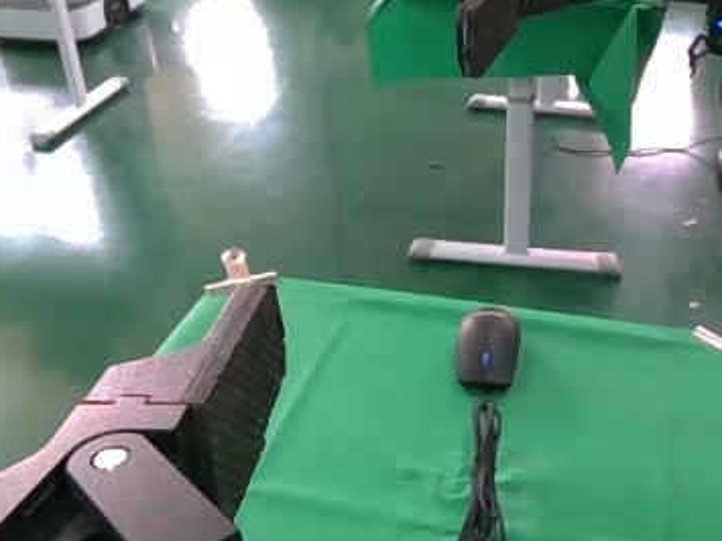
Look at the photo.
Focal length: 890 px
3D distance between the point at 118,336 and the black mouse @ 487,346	1.4 metres
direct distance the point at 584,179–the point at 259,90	1.2 metres
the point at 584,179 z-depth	2.4 metres
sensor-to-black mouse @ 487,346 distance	0.8 metres
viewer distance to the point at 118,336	2.0 metres
